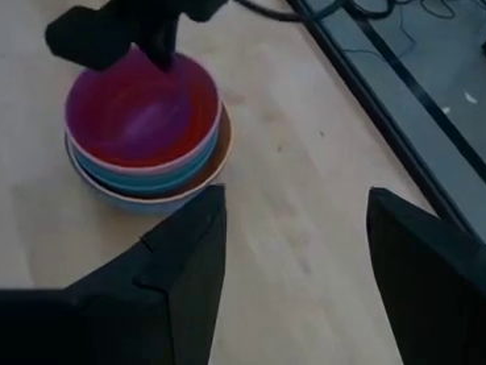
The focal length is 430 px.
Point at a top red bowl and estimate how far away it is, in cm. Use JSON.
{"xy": [144, 110], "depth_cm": 46.5}
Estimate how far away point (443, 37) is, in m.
2.121
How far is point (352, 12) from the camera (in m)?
2.058
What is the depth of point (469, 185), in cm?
162.9
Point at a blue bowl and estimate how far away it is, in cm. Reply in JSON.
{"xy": [144, 185], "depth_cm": 40.5}
